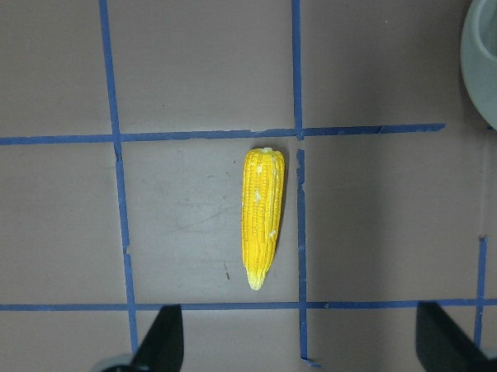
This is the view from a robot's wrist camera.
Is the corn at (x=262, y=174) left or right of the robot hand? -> left
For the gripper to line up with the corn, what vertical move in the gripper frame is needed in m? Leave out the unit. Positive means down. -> -0.026
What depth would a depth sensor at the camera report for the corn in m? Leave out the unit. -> 0.448
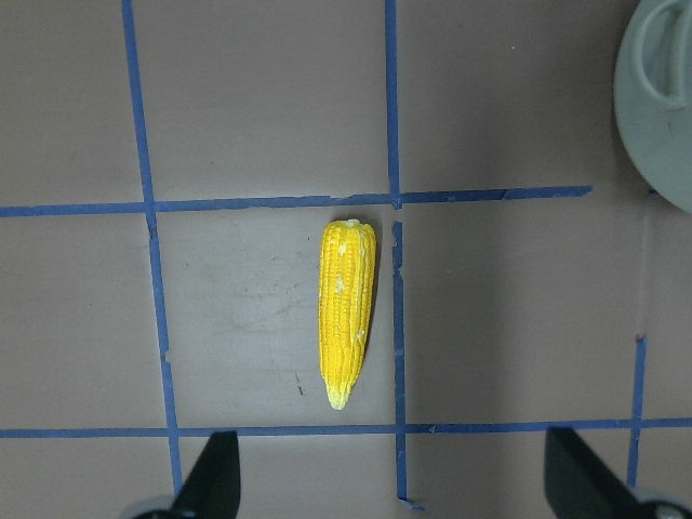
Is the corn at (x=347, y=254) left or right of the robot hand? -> left
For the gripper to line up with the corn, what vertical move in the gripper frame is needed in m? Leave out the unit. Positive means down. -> -0.032
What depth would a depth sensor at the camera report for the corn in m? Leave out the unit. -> 0.437
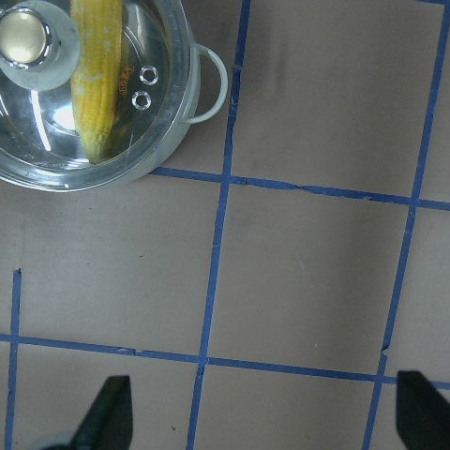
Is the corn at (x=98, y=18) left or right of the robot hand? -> left
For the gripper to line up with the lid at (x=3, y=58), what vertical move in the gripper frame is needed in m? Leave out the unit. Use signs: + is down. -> -0.164
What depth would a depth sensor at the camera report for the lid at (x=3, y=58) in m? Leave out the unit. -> 0.327
